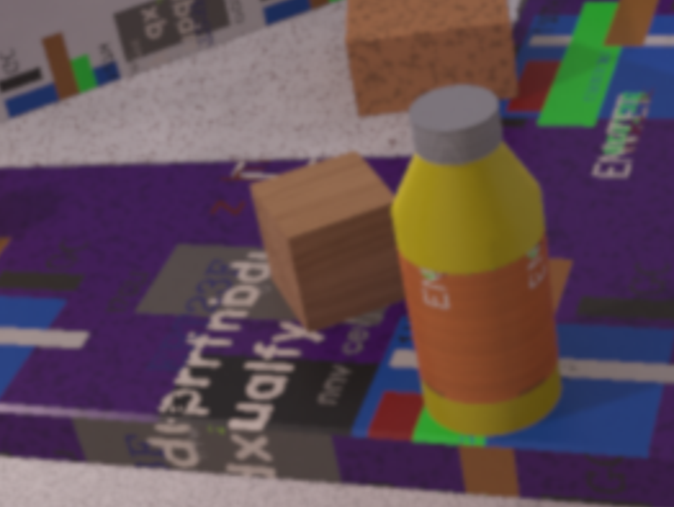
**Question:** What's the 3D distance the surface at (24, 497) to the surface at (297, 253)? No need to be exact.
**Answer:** 121 centimetres

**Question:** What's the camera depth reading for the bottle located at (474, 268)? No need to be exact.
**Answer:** 56 centimetres

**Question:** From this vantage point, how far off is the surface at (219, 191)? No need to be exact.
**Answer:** 78 centimetres

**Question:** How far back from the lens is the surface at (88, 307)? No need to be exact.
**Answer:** 71 centimetres

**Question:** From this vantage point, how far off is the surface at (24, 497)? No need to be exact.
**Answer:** 179 centimetres

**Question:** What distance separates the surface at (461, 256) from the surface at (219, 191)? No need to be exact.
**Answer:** 24 centimetres

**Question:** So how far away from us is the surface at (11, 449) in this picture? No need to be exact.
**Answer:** 68 centimetres

